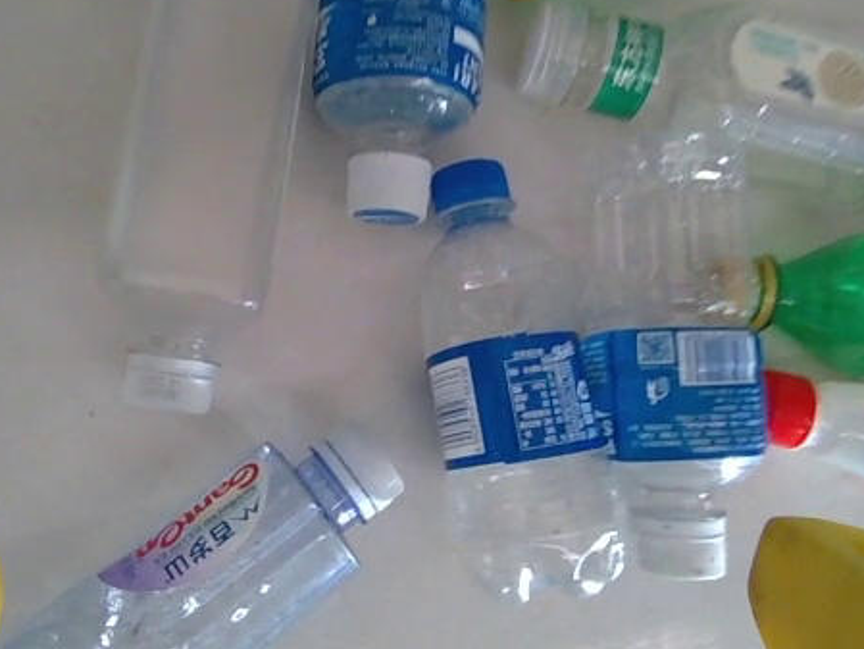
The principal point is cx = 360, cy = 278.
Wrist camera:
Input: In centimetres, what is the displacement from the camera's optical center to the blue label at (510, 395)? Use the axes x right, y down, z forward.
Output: (5.0, 3.9, 25.2)
